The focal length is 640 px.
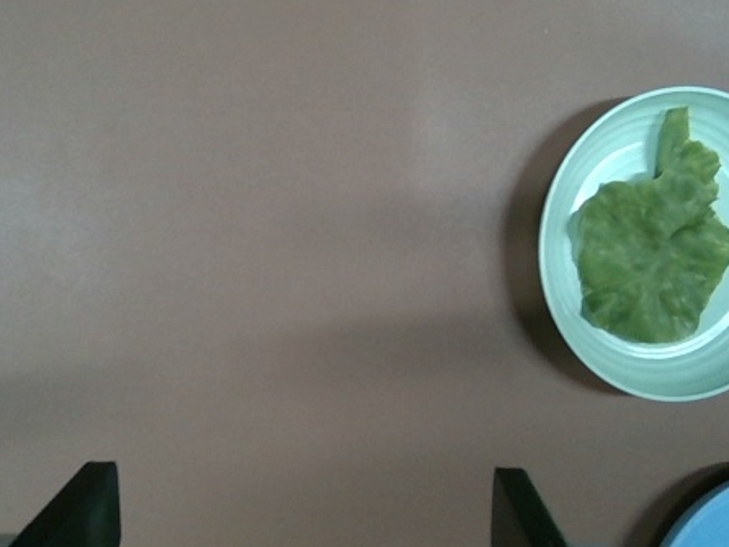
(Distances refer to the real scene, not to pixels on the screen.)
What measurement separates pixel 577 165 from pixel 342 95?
0.15m

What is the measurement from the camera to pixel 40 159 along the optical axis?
34.8 centimetres

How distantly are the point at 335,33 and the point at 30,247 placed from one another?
0.22m

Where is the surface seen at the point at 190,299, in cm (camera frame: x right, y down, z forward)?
(-10.2, 1.5, 37.0)

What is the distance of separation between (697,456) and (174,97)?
418 mm

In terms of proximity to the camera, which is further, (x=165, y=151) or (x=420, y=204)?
(x=420, y=204)

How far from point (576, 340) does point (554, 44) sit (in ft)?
0.61

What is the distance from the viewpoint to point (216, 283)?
1.222ft

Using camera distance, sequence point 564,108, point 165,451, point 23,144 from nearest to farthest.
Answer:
point 23,144 < point 165,451 < point 564,108

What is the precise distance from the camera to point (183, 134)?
1.188ft

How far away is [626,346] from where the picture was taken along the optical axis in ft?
1.37

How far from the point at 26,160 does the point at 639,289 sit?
380 millimetres

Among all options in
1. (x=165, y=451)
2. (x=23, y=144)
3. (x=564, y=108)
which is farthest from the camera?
(x=564, y=108)

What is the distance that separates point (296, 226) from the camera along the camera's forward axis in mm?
379

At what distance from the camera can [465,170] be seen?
396 millimetres

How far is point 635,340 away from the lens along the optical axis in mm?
416

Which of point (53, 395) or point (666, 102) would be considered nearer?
point (53, 395)

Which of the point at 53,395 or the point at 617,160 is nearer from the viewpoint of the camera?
the point at 53,395

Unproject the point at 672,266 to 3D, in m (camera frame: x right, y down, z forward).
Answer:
(0.201, -0.004, 0.418)

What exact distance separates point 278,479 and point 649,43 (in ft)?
1.20

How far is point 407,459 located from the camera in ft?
1.32

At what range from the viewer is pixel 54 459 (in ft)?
1.19

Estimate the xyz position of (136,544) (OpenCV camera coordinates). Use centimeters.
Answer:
(-13.6, 16.1, 37.5)
